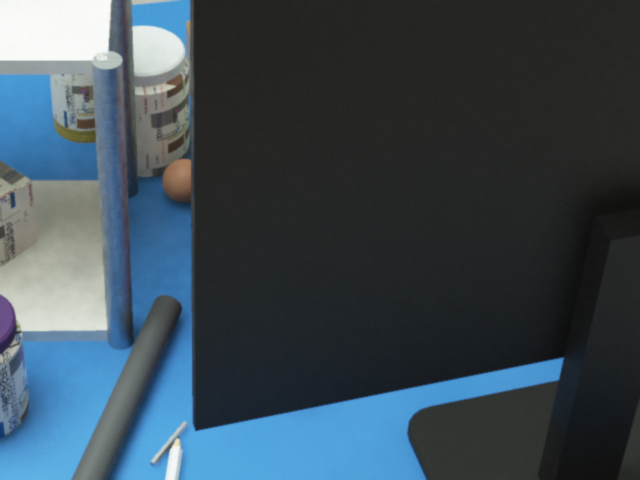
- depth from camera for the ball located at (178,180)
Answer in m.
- About 1.45 metres.
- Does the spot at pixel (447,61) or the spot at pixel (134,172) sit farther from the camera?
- The spot at pixel (134,172).
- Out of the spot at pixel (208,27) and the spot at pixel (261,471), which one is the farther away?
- The spot at pixel (261,471).
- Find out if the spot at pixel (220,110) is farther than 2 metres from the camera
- Nope.
